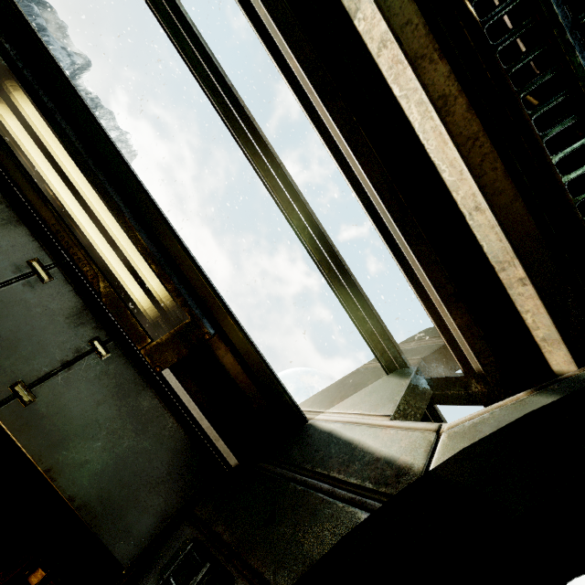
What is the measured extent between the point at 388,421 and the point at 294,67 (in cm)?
168

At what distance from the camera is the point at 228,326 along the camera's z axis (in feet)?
5.78

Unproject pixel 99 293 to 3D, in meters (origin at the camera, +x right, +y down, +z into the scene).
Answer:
(-1.16, 0.01, 1.75)

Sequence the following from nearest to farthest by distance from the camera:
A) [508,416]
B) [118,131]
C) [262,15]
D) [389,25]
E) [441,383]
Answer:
[389,25] < [508,416] < [262,15] < [441,383] < [118,131]

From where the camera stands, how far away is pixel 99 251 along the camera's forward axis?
1.62 metres

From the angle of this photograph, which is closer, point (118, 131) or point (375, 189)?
point (375, 189)

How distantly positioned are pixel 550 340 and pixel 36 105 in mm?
2659

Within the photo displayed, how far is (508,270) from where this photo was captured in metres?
1.15

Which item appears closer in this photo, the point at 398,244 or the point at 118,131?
the point at 398,244

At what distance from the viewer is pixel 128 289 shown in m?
1.65

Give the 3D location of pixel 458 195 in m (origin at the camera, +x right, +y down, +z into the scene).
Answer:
(0.64, -0.38, 1.13)

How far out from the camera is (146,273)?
1.65 m

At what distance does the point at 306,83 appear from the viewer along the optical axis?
128cm

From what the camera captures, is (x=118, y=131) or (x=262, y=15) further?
(x=118, y=131)

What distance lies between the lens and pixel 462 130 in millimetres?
1026

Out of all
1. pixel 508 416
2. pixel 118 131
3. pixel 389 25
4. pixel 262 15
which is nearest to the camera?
pixel 389 25

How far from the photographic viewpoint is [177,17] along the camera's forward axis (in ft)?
4.96

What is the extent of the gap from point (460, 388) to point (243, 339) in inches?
48.5

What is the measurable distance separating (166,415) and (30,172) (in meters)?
1.56

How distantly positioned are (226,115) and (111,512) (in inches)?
85.9

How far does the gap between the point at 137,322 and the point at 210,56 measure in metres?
1.46

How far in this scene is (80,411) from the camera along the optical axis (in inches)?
61.4

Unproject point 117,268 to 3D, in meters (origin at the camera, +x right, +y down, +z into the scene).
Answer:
(-0.98, -0.14, 1.63)
